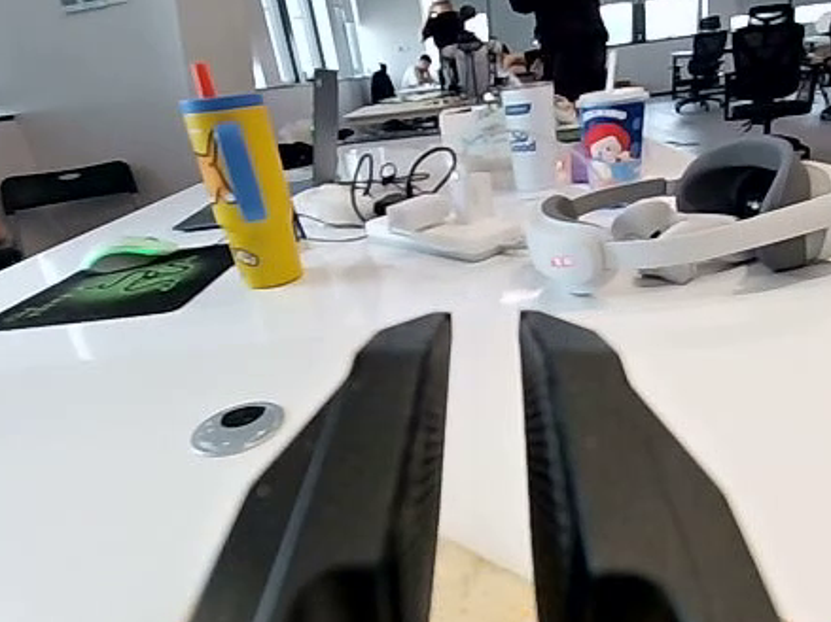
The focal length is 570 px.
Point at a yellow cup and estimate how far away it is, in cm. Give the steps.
Position in the image: (229, 131)
Edge pixels: (213, 198), (284, 179)
Size in pixels = √((284 − 213)² + (198 − 179)²) = 73 px
Physical size ≈ 7.7 cm
Distance = focal length × physical size / size in pixels = 570 × 7.7 / 73 = 60.1 cm
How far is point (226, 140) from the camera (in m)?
0.585
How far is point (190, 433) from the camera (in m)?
0.378
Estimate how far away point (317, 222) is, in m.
0.941
